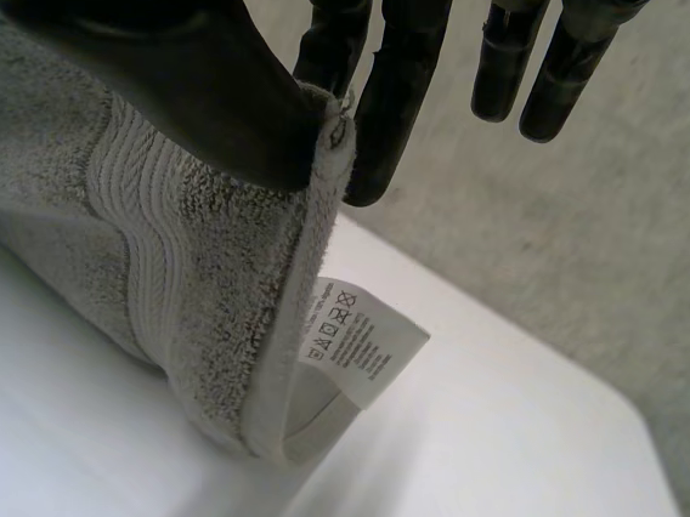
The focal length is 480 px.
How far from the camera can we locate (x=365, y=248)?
0.68 m

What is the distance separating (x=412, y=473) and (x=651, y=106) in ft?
1.68

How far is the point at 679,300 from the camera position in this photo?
60.7 cm

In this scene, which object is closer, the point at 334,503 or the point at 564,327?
the point at 334,503

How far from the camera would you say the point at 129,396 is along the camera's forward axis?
332mm

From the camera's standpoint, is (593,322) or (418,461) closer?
(418,461)

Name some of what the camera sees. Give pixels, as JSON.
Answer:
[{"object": "white care label", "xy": [351, 337]}]

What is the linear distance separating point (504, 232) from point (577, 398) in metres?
0.23

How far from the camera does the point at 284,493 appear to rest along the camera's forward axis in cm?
33.3

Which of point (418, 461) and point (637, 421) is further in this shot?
point (637, 421)

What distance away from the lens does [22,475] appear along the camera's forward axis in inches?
10.58

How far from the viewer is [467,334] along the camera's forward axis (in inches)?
23.89

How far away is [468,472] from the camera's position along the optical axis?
0.42 metres

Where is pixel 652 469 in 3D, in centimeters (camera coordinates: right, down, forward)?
(34.8, 23.8, 53.9)

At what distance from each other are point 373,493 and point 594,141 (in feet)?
1.65

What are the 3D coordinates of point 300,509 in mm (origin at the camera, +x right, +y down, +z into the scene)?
(-30, 171, 331)

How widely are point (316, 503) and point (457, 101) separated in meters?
0.53

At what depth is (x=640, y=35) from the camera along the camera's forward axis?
0.56 metres
